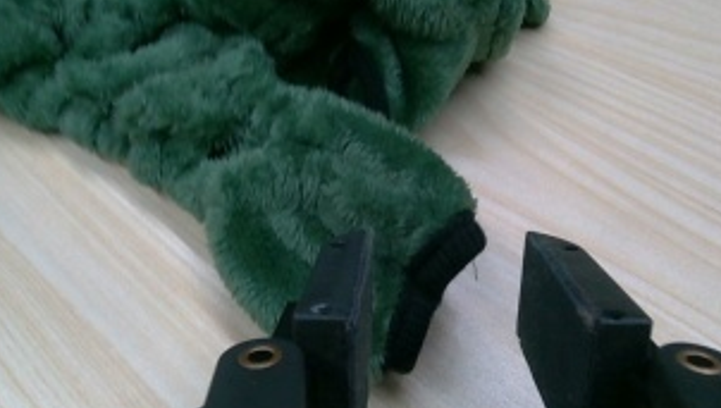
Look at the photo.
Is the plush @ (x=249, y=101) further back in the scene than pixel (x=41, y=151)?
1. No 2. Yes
1.
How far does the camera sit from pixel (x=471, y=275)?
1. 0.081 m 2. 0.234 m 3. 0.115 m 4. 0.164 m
4.
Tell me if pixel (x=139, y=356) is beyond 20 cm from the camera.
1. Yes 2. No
2.
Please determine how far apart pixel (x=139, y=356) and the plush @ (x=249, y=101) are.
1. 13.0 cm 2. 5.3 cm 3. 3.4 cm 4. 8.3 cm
4.
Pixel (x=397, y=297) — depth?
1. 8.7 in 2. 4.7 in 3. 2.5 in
2.
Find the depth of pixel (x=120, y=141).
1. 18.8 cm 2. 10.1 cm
1.
